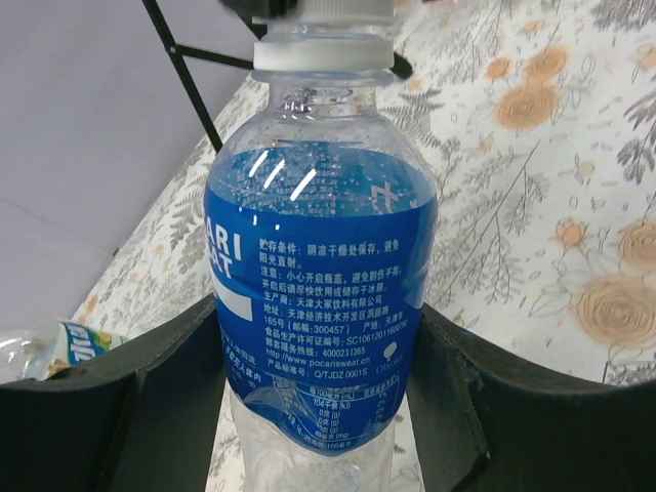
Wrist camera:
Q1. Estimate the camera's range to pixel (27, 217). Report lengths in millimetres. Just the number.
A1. 561

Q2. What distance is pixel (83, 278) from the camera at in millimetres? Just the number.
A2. 635

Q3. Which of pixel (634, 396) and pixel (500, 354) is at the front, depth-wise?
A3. pixel (634, 396)

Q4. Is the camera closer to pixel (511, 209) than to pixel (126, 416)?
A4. No

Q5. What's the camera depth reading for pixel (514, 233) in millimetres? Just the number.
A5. 271

